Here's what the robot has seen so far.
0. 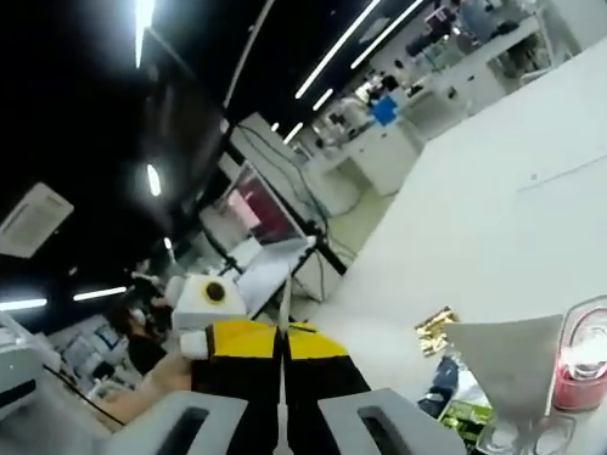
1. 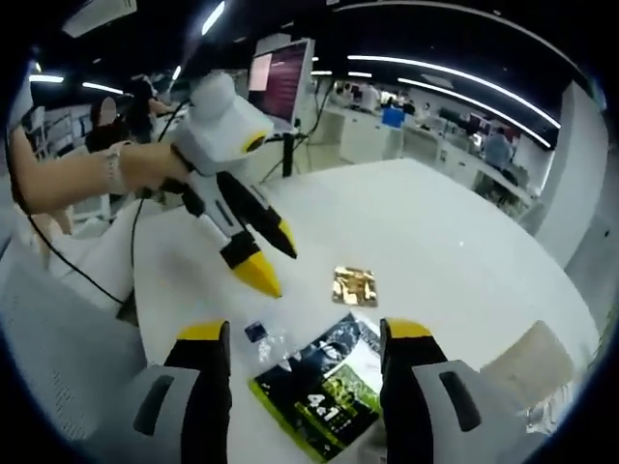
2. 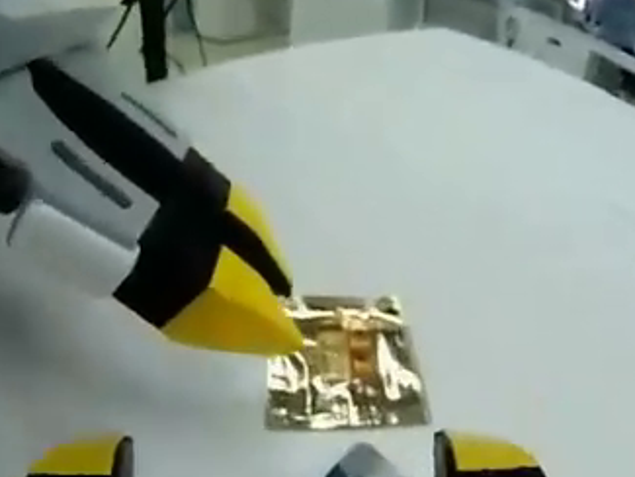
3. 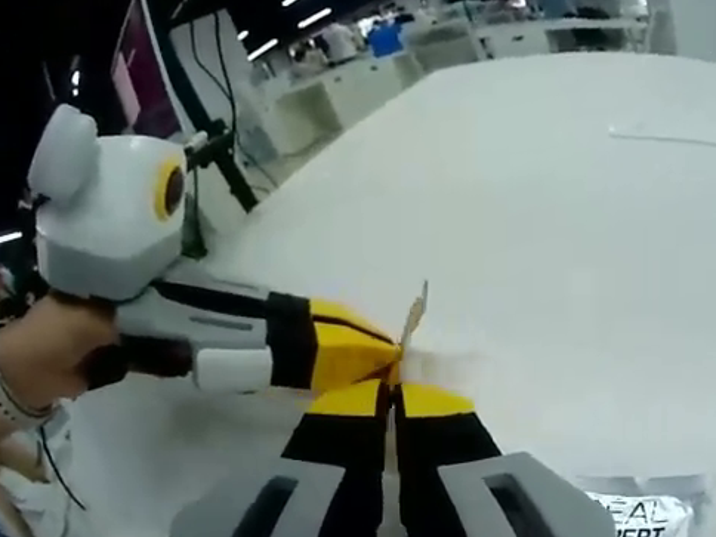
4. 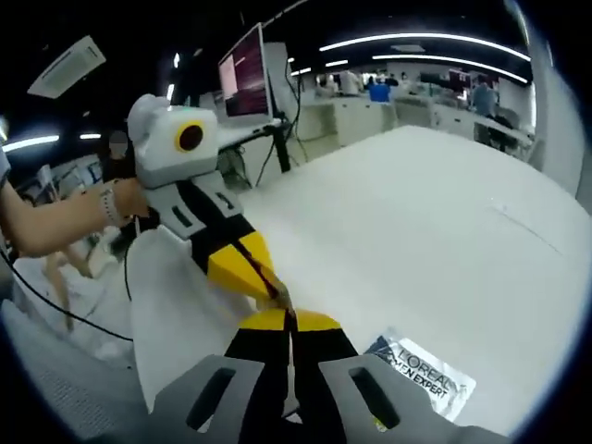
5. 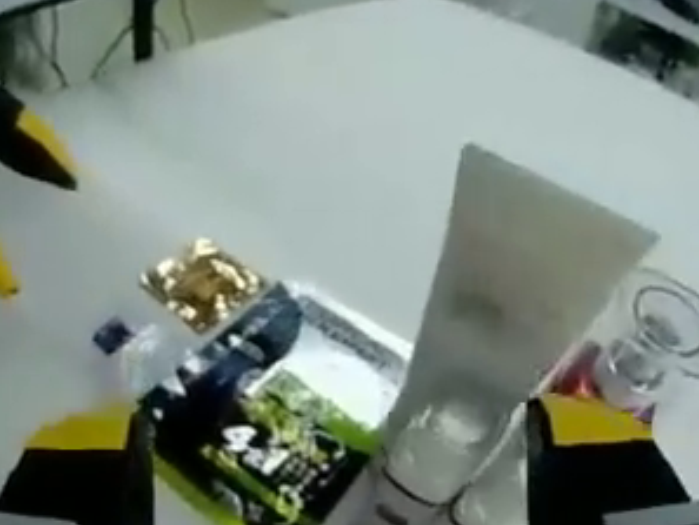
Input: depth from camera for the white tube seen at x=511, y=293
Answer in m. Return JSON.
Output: {"answer_m": 0.14}
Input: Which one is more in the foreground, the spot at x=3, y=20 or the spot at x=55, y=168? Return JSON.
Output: {"answer": "spot at x=55, y=168"}
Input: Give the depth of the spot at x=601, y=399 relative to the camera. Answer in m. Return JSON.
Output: {"answer_m": 0.14}
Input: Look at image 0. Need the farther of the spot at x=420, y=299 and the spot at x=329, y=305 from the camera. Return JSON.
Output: {"answer": "spot at x=329, y=305"}
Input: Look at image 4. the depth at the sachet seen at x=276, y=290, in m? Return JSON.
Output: {"answer_m": 0.12}
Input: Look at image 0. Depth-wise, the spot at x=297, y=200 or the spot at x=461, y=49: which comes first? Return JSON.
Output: {"answer": "spot at x=461, y=49"}
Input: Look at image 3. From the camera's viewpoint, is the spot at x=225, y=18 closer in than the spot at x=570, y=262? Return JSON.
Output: {"answer": false}
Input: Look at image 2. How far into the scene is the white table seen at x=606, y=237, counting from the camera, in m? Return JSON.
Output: {"answer_m": 0.26}
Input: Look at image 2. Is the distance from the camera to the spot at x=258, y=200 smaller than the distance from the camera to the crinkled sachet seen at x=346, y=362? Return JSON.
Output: {"answer": false}
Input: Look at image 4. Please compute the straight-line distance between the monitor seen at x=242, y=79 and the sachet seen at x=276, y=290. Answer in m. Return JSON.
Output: {"answer_m": 0.51}
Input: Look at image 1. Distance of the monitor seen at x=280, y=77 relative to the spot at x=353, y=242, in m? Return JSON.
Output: {"answer_m": 0.46}
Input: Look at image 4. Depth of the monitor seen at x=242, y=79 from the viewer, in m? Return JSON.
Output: {"answer_m": 0.40}
